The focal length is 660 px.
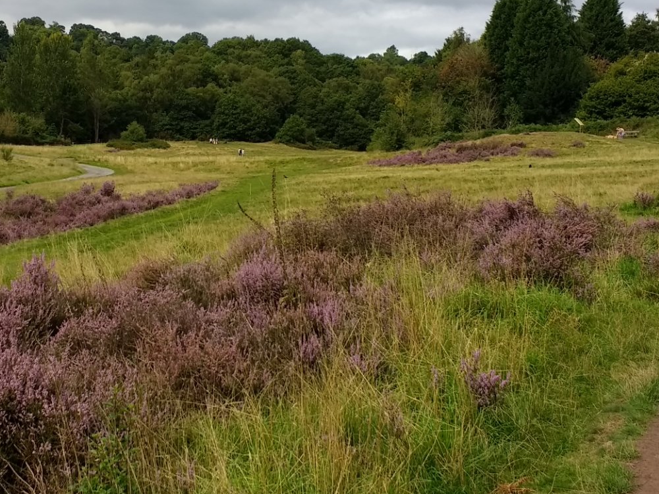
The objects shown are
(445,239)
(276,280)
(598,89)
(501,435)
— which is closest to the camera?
(501,435)

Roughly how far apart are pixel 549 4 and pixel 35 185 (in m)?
61.2

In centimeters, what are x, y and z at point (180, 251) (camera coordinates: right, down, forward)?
(-294, 10, 1276)

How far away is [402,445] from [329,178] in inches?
1128

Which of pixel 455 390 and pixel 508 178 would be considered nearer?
pixel 455 390

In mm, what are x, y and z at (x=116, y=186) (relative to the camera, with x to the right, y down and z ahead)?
(-11017, -3107, 32835)

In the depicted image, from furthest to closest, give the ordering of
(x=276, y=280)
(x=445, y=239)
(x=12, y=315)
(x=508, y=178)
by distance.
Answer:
(x=508, y=178) → (x=445, y=239) → (x=276, y=280) → (x=12, y=315)

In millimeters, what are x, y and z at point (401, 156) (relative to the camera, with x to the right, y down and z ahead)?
(4836, -6457, 48169)

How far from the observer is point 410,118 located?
79817mm

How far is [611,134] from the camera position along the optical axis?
5632 centimetres

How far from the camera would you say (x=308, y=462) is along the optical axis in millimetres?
4275

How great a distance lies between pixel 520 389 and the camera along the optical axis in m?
5.88

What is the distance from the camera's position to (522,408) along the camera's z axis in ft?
18.3

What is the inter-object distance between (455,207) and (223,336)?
7.92 meters

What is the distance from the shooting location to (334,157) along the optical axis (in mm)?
63663

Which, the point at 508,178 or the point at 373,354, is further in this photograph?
the point at 508,178

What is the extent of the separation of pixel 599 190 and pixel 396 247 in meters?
10.9

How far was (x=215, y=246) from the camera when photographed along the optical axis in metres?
13.4

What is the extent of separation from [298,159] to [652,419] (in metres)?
57.5

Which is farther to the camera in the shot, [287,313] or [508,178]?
[508,178]

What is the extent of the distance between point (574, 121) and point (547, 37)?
1682 cm

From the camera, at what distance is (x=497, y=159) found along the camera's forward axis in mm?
38822

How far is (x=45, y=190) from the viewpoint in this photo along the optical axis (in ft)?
108
